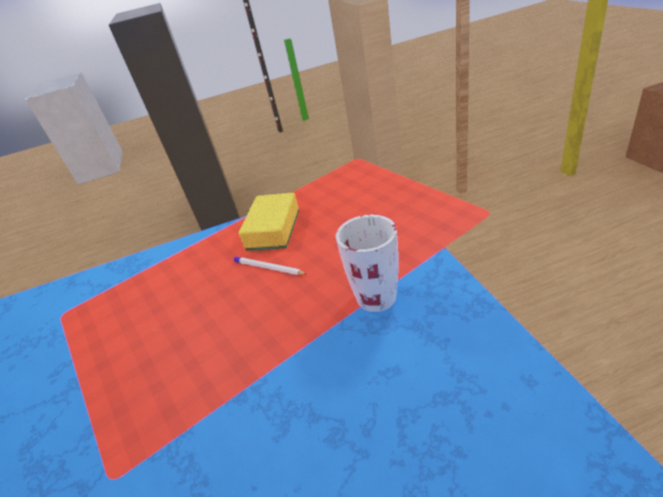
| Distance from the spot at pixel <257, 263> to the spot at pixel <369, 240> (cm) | 19.6 |
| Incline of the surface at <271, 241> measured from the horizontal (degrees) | 89 |
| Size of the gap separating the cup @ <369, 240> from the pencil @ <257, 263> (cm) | 8.6 |
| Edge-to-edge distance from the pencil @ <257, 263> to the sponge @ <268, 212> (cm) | 2.1 |
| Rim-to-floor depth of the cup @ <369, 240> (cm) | 10.3 |
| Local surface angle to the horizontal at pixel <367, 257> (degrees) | 89 |
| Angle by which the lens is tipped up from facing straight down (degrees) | 53 |
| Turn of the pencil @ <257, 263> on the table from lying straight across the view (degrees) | 27 |
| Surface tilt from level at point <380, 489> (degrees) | 0 |
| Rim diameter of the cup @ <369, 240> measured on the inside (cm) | 6.3 |
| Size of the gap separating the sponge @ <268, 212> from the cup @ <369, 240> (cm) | 15.6 |
